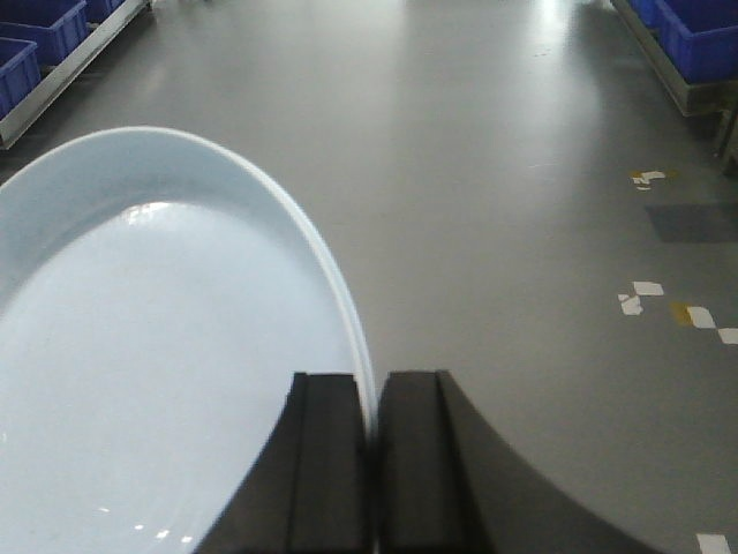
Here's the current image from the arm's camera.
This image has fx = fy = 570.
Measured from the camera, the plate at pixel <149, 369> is 16.6 centimetres away.
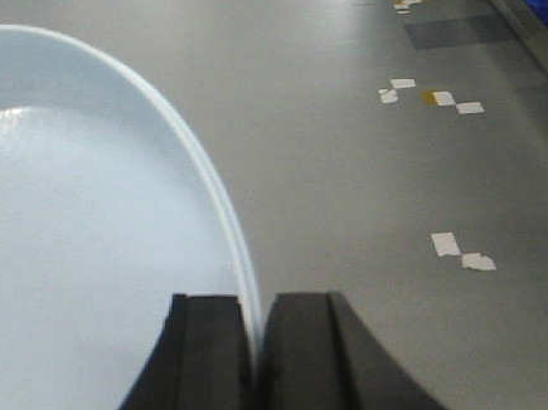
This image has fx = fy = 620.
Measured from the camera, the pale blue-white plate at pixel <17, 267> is 18.1 centimetres away.
